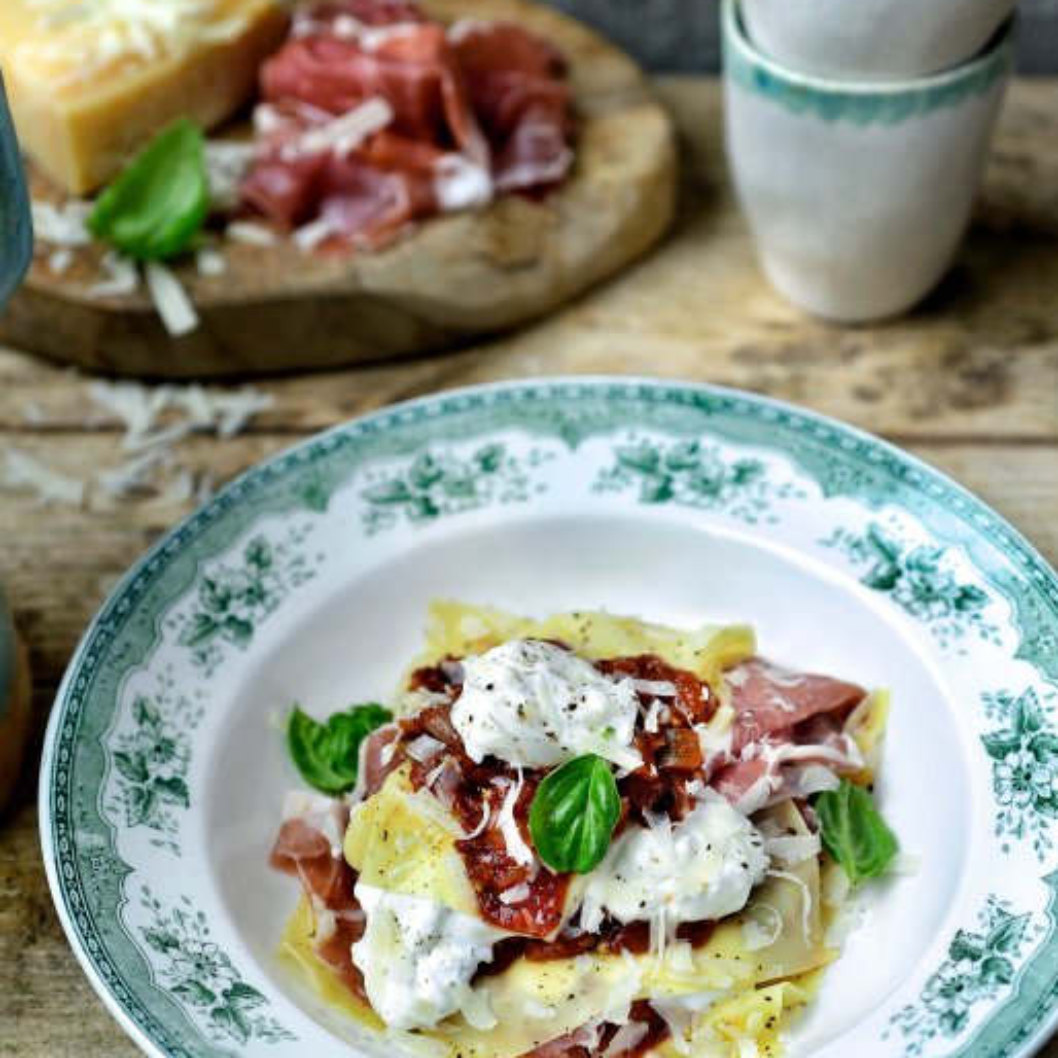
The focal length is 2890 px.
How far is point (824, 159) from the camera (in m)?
0.808
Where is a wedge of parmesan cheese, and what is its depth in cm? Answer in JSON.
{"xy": [108, 33], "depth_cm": 86.7}
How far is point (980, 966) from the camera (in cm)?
64.8
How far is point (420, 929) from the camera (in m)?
0.659
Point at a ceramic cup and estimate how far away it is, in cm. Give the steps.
Location: (855, 173)
Opposite edges: (723, 91), (962, 231)
Apparent size = √((962 − 723)² + (231 − 91)²) = 277 px
Actual size ≈ 7.8 cm
Distance = focal length × actual size / apparent size = 2890 × 7.8 / 277 = 81.4 cm
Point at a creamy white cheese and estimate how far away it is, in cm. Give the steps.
Location: (678, 869)
Opposite edges: (579, 904), (762, 840)
Apparent size = √((762 − 579)² + (904 − 840)²) = 194 px
Actual size ≈ 4.4 cm
Distance = focal length × actual size / apparent size = 2890 × 4.4 / 194 = 65.5 cm
